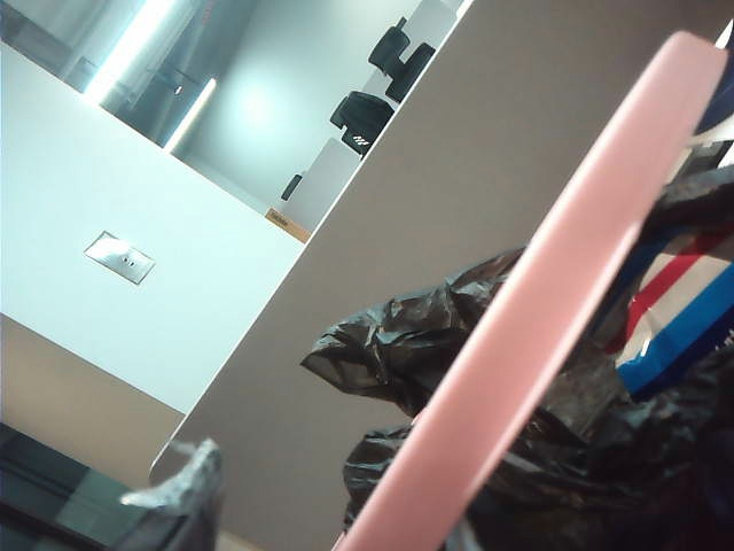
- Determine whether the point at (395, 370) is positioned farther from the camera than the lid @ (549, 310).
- Yes.
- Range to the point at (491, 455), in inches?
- 3.0 inches.
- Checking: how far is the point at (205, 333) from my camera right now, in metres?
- 2.096 metres.
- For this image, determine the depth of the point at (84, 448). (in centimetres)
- 167.2 centimetres.
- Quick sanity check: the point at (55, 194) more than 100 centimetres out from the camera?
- Yes.
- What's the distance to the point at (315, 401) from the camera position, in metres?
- 0.712 metres.
